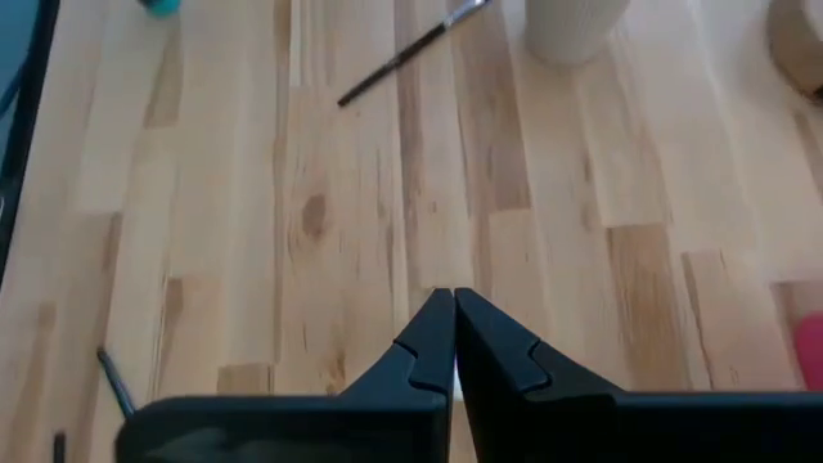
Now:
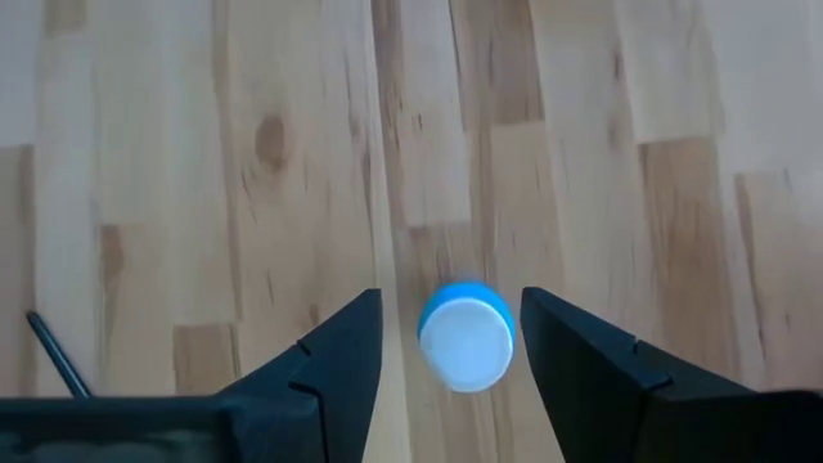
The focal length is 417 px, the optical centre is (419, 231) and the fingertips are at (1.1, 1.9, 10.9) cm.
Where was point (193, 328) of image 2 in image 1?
[236, 368]
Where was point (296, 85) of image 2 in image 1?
[337, 175]
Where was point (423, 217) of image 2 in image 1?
[434, 282]
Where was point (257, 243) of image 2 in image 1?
[297, 297]
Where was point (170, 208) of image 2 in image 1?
[227, 266]
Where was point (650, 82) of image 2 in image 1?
[613, 182]
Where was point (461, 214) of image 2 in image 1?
[465, 280]
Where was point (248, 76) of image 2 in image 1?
[300, 167]
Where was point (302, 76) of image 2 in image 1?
[342, 168]
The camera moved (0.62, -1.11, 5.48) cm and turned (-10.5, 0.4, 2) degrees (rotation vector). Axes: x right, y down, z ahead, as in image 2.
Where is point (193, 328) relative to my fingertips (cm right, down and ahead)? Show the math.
In image 1: (236, 368)
Lens distortion: small
With the camera's turn undone = (236, 368) rotated by (10.5, -0.4, -2) degrees = (244, 294)
Shift in x = 244 − 193 = 51 px
Pixels from centre = 244 − 419 = -175 px
Depth = (focal length × move right − pixels from centre × move ahead) / shift = (417 × 0.62 − (-175) × 5.48) / 51 = (258.54 − (-959)) / 51 = 1217.54 / 51 = 23.9 cm
Right of the camera ≈ -13.1 cm
Down from the camera ≈ 5.7 cm
Offset = (right, down, depth) − fingertips = (-13.1, 5.7, 23.9) − (1.1, 1.9, 10.9) = (-14.2, 3.8, 13.0) cm
Would the fingertips close on that exact spot? no
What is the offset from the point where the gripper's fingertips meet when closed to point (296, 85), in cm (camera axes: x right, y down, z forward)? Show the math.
In image 1: (337, 175)
Lens distortion: small
With the camera's turn undone = (337, 175) rotated by (10.5, -0.4, -2) degrees = (327, 97)
Shift in x = 327 − 296 = 31 px
Pixels from centre = 327 − 419 = -92 px
Depth = (focal length × move right − pixels from centre × move ahead) / shift = (417 × 0.62 − (-92) × 5.48) / 31 = (258.54 − (-504.16)) / 31 = 762.7 / 31 = 24.6 cm
Right of the camera = (x − centre x) × depth / focal length = (296 − 419) × 24.6 / 417 = -7.3 cm
Down from the camera = (y − centre y) × depth / focal length = (85 − 231) × 24.6 / 417 = -8.6 cm
Offset = (right, down, depth) − fingertips = (-7.3, -8.6, 24.6) − (1.1, 1.9, 10.9) = (-8.4, -10.5, 13.7) cm
Would the fingertips close on that exact spot? no
